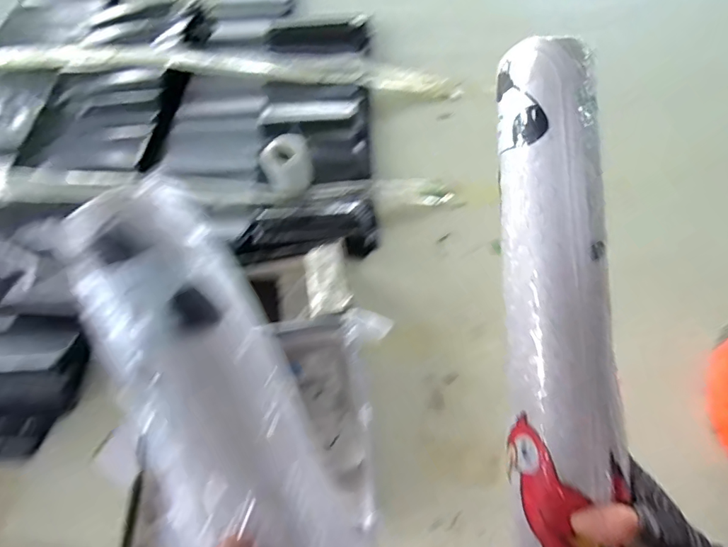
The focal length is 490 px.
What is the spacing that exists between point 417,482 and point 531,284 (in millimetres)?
283

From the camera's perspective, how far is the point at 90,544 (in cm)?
53.4

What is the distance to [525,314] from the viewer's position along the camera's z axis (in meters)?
0.329

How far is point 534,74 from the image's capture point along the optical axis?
33.9 centimetres

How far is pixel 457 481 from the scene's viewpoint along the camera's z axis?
0.507m

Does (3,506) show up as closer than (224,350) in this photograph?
No

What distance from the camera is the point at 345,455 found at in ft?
1.740

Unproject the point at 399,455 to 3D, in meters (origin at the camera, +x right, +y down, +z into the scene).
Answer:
(0.038, 0.194, 0.515)

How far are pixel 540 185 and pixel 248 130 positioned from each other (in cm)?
55.9

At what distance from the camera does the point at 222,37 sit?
85.7cm

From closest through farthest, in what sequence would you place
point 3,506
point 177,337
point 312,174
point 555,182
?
point 177,337 < point 555,182 < point 3,506 < point 312,174

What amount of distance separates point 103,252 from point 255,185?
0.454 meters

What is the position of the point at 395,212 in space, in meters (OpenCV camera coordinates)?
(0.046, -0.087, 0.696)

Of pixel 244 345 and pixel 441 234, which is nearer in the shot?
pixel 244 345

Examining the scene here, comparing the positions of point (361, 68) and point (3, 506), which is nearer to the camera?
point (3, 506)

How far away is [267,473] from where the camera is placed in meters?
0.258

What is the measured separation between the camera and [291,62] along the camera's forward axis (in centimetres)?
83.5

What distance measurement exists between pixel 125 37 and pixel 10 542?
2.664 feet

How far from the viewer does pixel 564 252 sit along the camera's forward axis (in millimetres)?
318

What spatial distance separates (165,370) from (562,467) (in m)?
0.243

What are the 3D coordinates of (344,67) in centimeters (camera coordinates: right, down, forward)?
(-3.2, -34.3, 81.6)

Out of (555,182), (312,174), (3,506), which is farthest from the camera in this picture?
(312,174)

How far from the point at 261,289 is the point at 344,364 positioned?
0.526 ft
